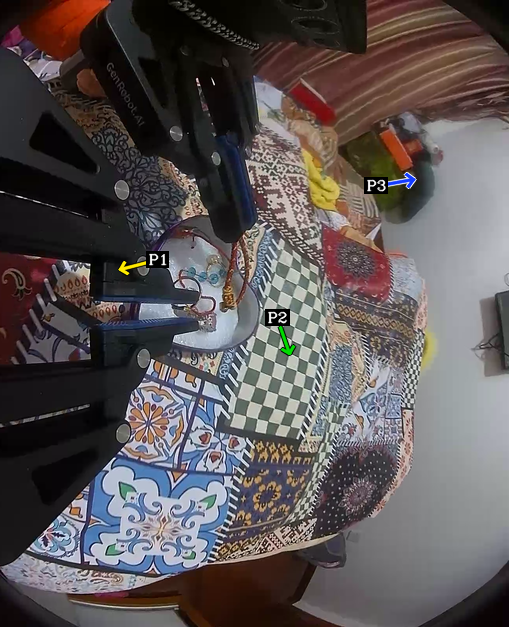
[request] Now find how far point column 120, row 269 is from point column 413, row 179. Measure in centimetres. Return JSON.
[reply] {"answer_cm": 173.9}
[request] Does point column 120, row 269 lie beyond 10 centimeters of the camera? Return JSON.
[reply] {"answer": false}
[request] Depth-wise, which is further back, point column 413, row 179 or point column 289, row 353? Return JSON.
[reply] {"answer": "point column 413, row 179"}
